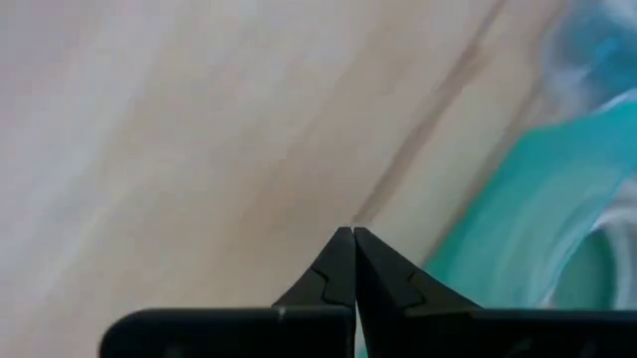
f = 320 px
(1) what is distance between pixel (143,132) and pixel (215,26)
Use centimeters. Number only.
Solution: 5.3
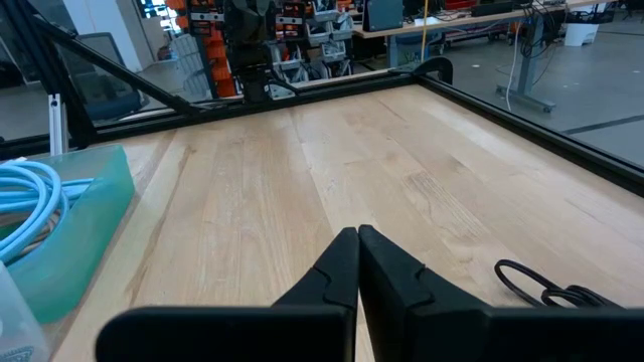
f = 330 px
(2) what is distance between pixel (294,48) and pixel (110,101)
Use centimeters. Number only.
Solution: 193.8
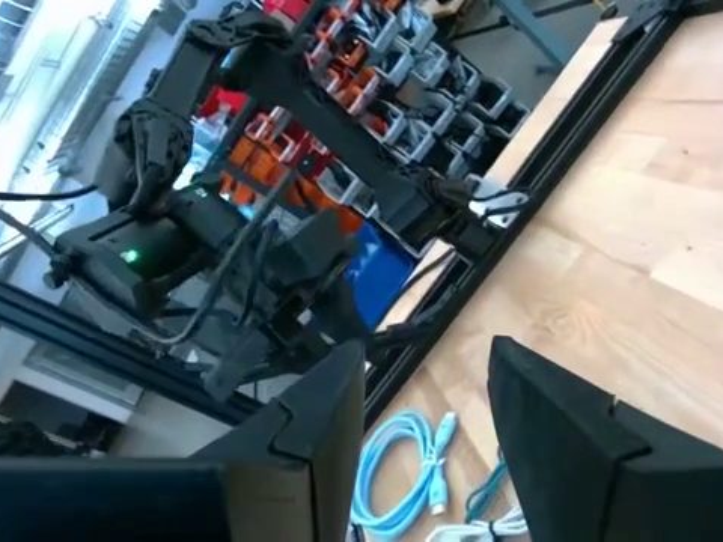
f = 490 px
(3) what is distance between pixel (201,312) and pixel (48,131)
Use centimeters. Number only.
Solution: 475.1
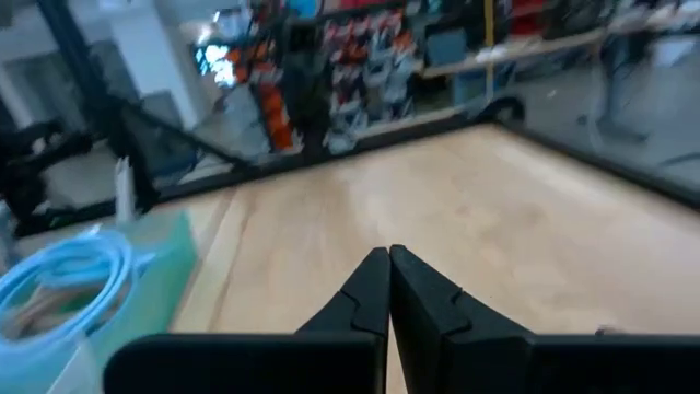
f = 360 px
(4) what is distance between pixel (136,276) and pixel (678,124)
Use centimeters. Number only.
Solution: 341.1
